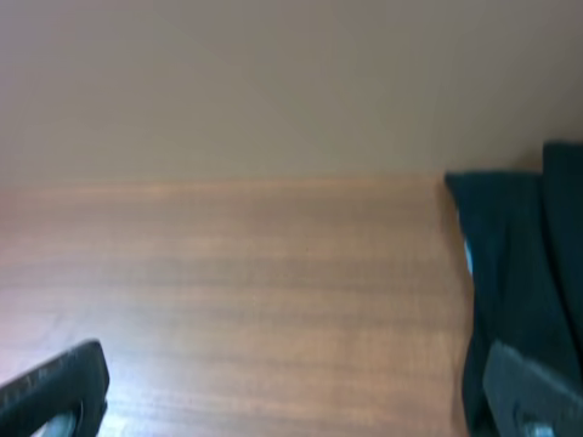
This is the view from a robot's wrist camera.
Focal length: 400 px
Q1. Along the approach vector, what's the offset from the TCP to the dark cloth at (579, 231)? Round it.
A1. Depth-wise, along the approach, the dark cloth lies in front of the fingers by 11 inches.

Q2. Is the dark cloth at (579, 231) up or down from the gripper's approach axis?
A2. For pointing at the dark cloth at (579, 231), the required vertical shift in the end effector's frame is down.

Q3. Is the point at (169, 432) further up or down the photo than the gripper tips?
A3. In the photo, the point at (169, 432) appears further down.

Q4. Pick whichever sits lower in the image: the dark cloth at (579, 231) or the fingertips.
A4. The fingertips are lower in the image.

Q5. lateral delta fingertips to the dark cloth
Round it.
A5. Centering the tool tip on the dark cloth calls for a sideways translation of 11 inches right.

